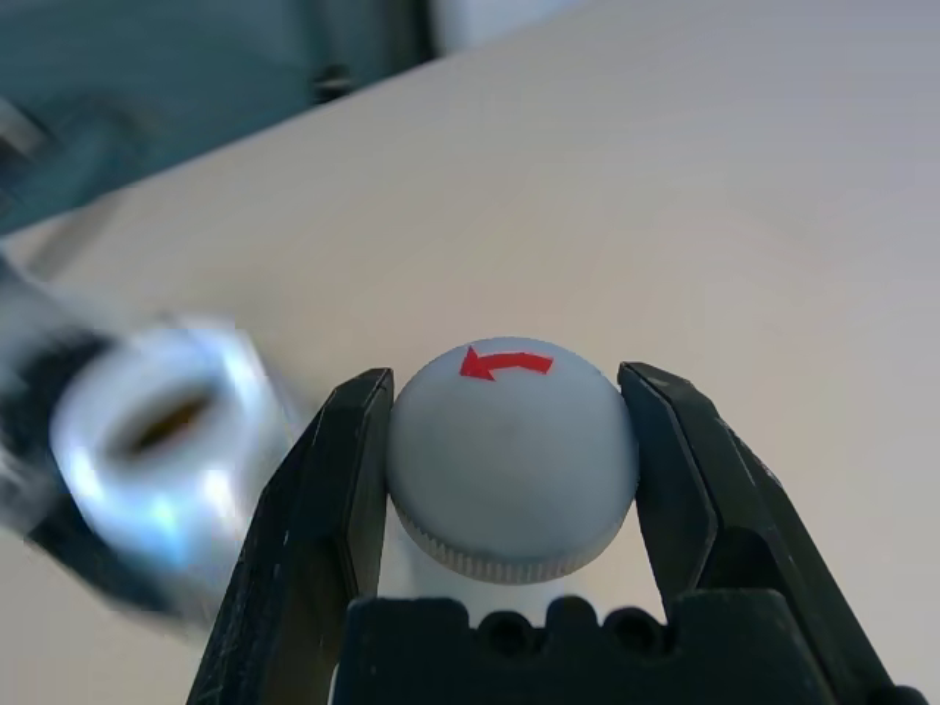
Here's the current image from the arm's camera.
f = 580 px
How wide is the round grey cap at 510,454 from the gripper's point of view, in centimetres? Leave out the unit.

4.8

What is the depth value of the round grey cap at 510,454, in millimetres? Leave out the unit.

106

